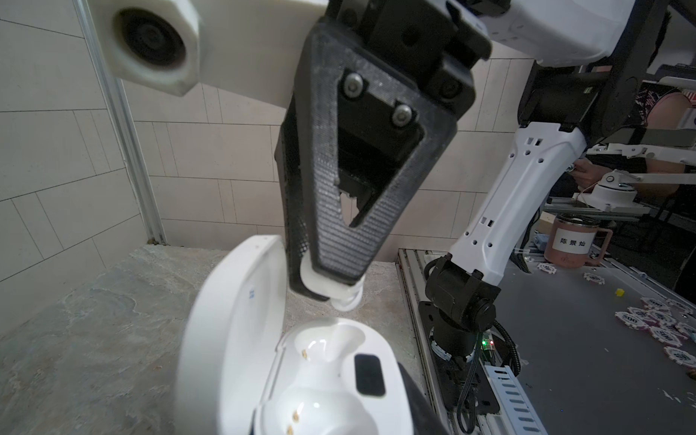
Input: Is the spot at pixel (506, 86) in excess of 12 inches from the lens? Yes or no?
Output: yes
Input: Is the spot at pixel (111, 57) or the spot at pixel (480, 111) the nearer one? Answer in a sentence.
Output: The spot at pixel (111, 57) is nearer.
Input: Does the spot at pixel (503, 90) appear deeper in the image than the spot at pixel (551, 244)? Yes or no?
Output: no
